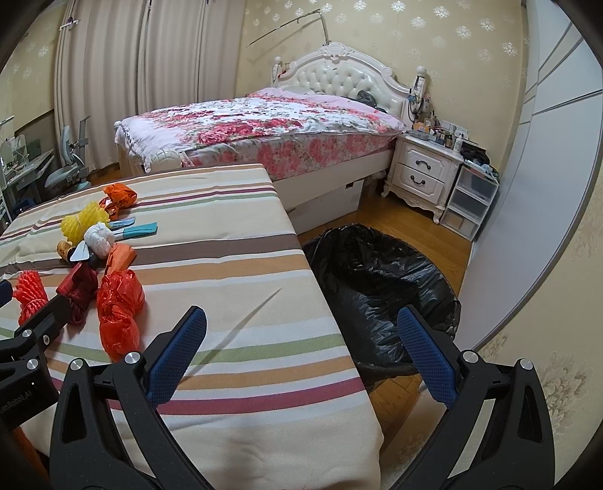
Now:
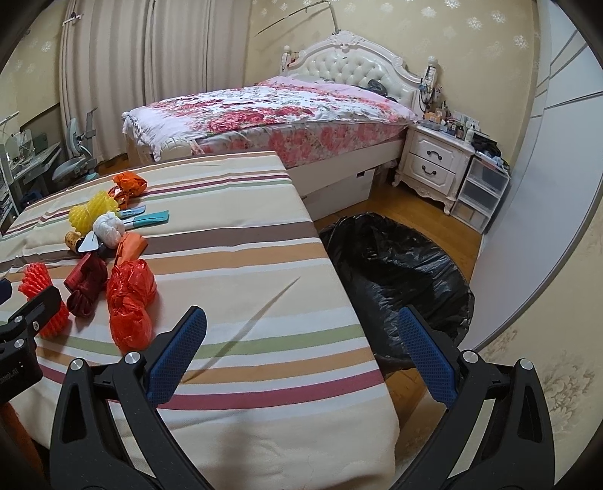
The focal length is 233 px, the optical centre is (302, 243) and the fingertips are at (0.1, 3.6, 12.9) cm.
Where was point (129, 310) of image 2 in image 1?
[118, 318]
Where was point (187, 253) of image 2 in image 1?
[174, 264]
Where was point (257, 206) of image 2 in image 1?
[242, 219]
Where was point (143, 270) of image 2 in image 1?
[131, 280]
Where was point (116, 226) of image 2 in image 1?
[106, 237]
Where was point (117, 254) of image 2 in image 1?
[107, 264]
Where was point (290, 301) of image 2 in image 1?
[272, 311]
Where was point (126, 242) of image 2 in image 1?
[115, 253]
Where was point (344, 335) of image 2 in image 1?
[325, 344]
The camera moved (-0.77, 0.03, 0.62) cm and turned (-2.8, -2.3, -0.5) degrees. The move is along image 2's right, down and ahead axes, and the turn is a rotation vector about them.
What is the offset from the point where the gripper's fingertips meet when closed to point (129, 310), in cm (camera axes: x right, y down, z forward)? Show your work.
Same point in image 1: (118, 318)
Lens distortion: too large to triangulate
Estimated depth: about 12.6 cm
Right of the camera: about -12.2 cm
Down from the camera: about 4.7 cm
From the fingertips = (right, down, depth) - fingertips = (-12.2, 4.7, 12.6) - (0.1, 3.6, 12.9) = (-12.3, 1.1, -0.3) cm
Between the fingers? no
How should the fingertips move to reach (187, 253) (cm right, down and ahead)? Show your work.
Same point in image 1: (174, 264)
Lens distortion: too large to triangulate
Estimated depth: about 22.1 cm
Right of the camera: about -12.0 cm
Down from the camera: about 1.1 cm
From the fingertips = (right, down, depth) - fingertips = (-12.0, 1.1, 22.1) - (0.1, 3.6, 12.9) = (-12.1, -2.5, 9.2) cm
Between the fingers? no
